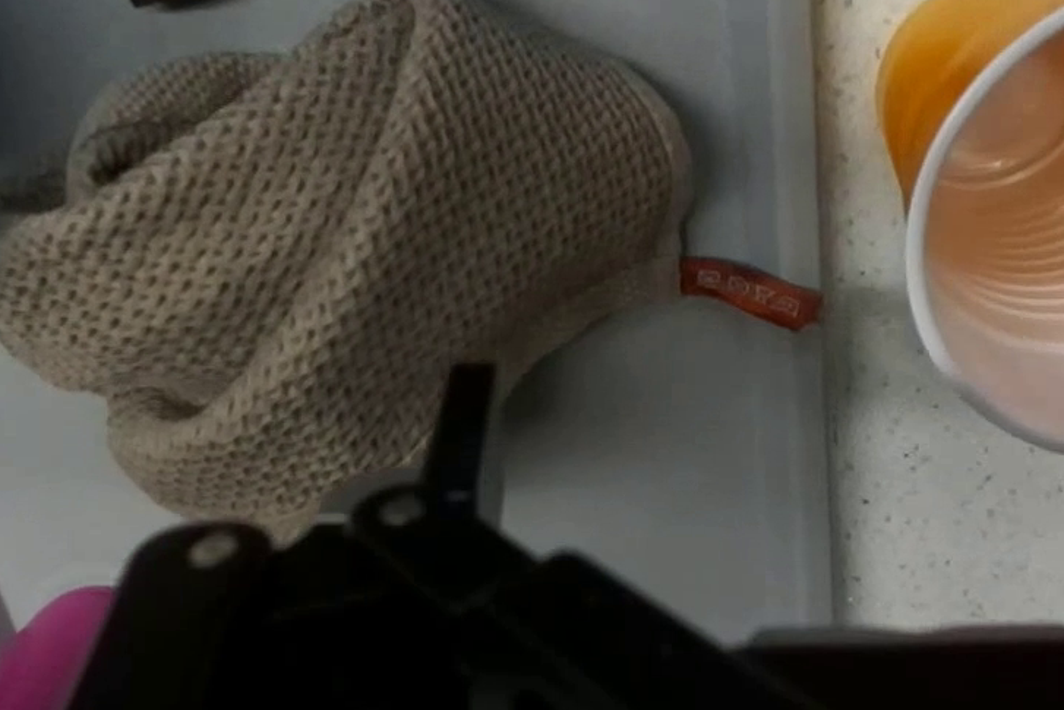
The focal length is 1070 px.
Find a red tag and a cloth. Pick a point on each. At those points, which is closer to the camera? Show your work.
Red tag: at (731, 281), depth ~ 30.9 cm
Cloth: at (340, 215), depth ~ 23.9 cm
Comparison: 23.9 < 30.9
Closer: cloth
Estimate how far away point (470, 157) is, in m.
0.240
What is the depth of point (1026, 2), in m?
0.211
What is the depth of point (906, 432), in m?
0.339
